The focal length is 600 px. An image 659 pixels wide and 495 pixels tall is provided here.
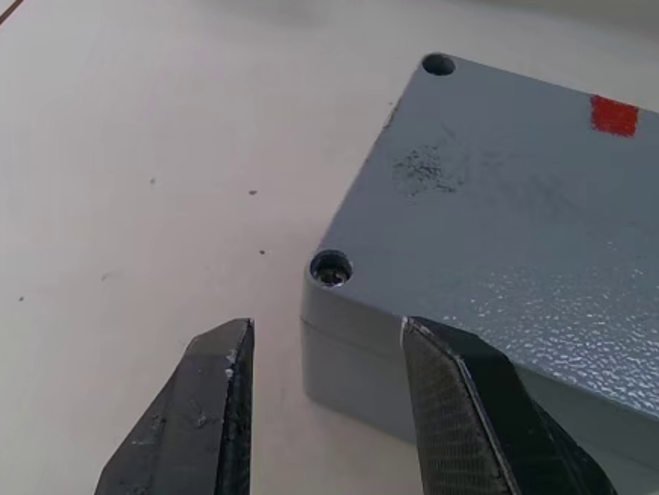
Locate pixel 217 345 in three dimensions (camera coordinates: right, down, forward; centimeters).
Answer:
(-1.6, 1.4, 8.1)

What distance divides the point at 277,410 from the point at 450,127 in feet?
0.25

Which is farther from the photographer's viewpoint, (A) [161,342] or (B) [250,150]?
(B) [250,150]

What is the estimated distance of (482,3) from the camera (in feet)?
0.80

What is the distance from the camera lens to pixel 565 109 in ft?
0.43

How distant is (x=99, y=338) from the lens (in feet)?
0.51

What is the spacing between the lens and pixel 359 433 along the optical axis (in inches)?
5.58

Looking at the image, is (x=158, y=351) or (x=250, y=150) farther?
(x=250, y=150)

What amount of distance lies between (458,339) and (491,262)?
0.03 m

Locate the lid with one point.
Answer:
(559, 247)

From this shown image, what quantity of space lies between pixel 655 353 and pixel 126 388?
0.12 metres

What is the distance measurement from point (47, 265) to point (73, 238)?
0.037 feet

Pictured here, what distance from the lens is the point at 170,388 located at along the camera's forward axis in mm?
72

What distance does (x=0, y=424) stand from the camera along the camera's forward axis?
0.459ft

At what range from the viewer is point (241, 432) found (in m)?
0.07

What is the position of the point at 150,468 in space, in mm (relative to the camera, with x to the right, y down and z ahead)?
(-19, 24, 61)

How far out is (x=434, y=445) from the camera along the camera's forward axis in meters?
0.09

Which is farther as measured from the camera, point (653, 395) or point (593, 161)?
point (593, 161)
